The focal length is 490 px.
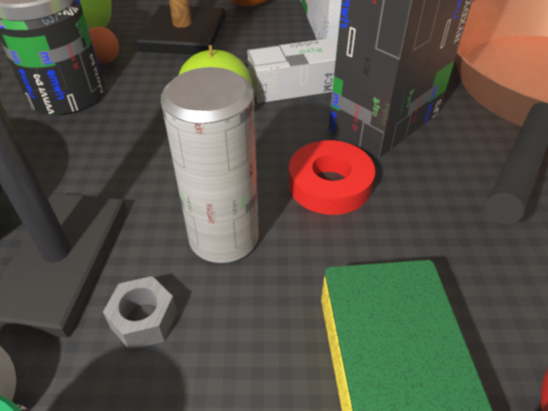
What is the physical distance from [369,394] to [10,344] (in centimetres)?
22.8

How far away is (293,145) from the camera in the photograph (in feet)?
1.470

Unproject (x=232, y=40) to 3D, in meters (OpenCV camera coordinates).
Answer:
(-0.050, -0.199, 0.584)

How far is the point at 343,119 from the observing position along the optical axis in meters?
0.442

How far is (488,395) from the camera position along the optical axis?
0.291 meters

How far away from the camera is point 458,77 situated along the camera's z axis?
0.524 metres

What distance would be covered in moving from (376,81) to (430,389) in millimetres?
237

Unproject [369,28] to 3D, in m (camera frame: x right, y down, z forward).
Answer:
(0.072, -0.134, 0.369)

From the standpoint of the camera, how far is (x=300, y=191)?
387 mm

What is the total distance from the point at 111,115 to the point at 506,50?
437 millimetres

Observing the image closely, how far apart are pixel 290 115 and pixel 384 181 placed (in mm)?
122

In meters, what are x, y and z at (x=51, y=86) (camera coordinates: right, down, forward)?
(-0.209, -0.112, 0.451)

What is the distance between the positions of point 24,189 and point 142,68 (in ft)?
0.961

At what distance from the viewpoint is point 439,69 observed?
426 mm

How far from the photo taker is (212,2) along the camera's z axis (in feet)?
2.149

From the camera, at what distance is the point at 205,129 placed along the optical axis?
0.263m

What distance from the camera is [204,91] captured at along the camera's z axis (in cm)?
27.2
